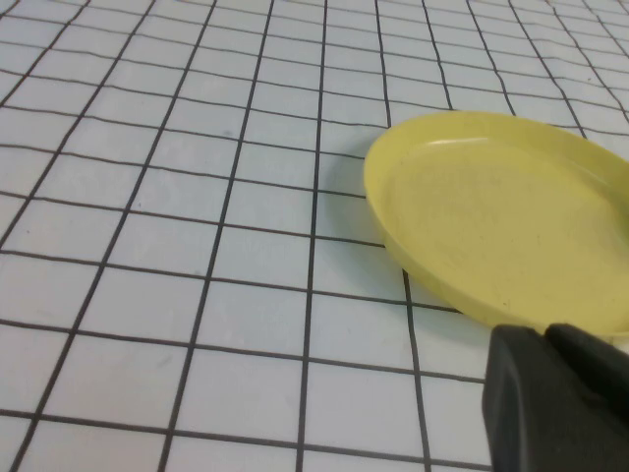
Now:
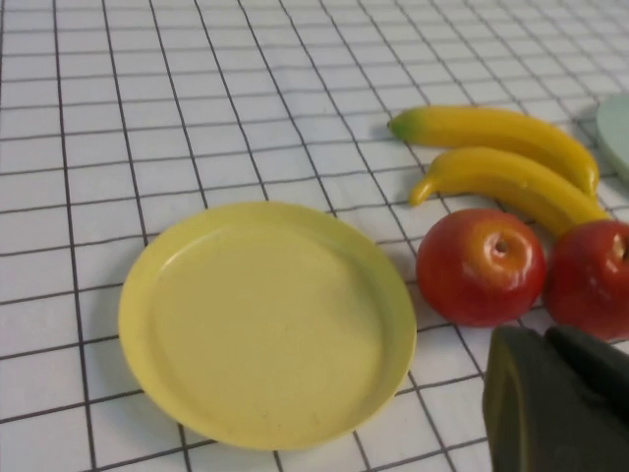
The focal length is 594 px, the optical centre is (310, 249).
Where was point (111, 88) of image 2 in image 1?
[373, 22]
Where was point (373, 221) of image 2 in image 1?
out of view
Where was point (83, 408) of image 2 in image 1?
[308, 239]
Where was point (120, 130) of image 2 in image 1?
[377, 51]
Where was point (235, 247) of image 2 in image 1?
[483, 156]
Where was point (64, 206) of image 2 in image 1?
[317, 91]
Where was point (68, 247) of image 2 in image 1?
[315, 119]
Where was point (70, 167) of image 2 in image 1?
[326, 66]
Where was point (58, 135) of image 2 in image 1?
[319, 42]
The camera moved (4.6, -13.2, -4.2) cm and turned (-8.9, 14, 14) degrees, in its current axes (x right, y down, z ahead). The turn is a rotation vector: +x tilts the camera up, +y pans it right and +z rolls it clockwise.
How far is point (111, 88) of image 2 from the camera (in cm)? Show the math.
Same point in image 1: (373, 22)
Lens distortion: small
With the camera's turn undone = (373, 22) rotated by (8.9, -14, -14) degrees = (153, -87)
Parallax in y = -87 - 88 = -175 px
Pixels from centre = -87 - 249 = -336 px
Depth = (focal length × move down - pixels from centre × move ahead) / parallax = (594 × (-13.2) - (-336) × (-4.2)) / (-175) = (-7840.8 - 1411.2) / (-175) = -9252 / (-175) = 52.9 cm
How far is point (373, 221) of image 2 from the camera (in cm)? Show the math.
Same point in image 1: out of view, so can't triangulate
Estimated depth ≈ 47.3 cm
